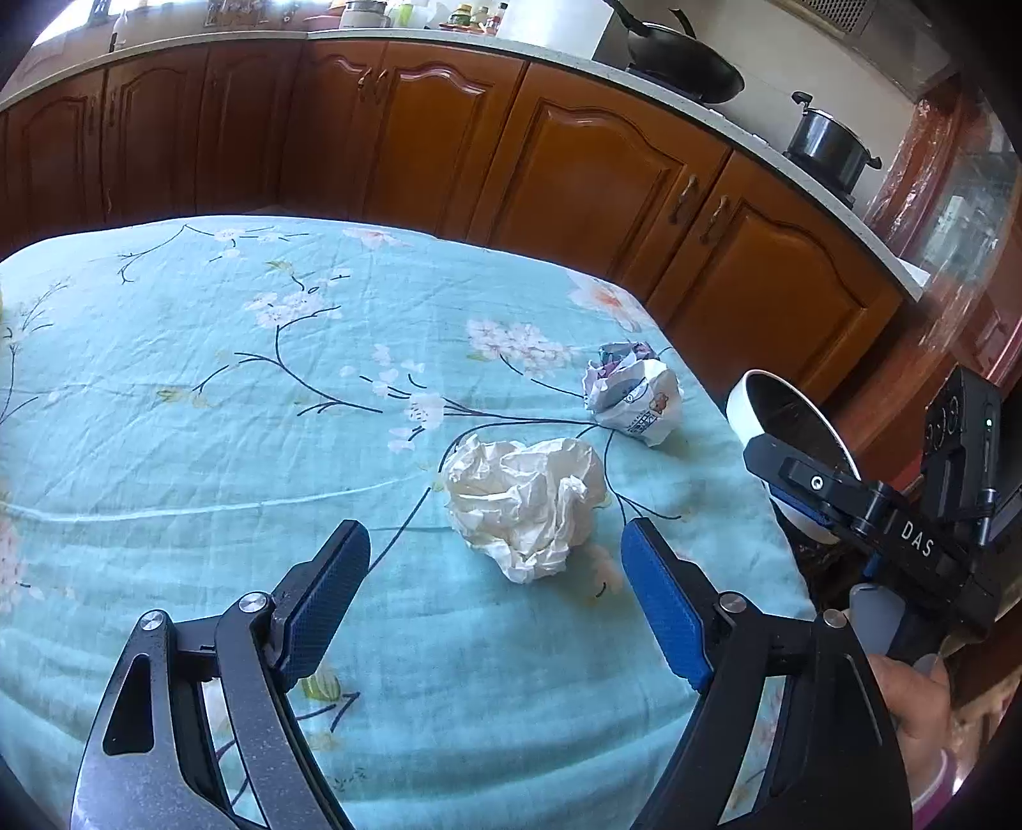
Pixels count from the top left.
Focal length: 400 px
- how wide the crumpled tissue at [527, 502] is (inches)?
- About 2 inches.
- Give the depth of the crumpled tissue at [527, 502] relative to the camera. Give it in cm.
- About 14 centimeters.
